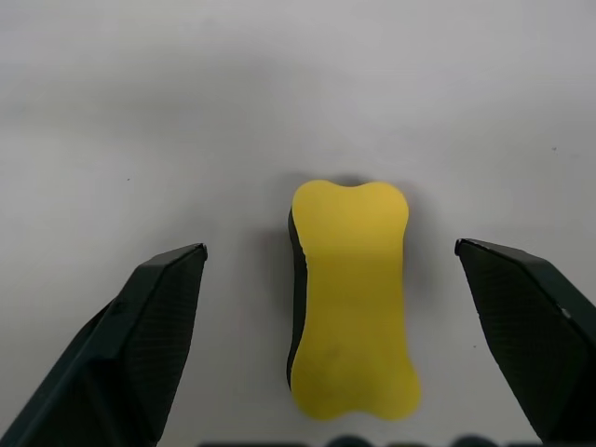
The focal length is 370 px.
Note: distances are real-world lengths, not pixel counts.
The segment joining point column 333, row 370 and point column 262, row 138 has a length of 8 cm.
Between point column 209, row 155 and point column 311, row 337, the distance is 7 cm.
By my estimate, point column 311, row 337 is 10 cm from the camera.
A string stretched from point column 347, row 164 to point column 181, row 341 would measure 9 cm.
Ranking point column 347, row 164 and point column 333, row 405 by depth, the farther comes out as point column 347, row 164.
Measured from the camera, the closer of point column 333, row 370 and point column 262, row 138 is point column 333, row 370.
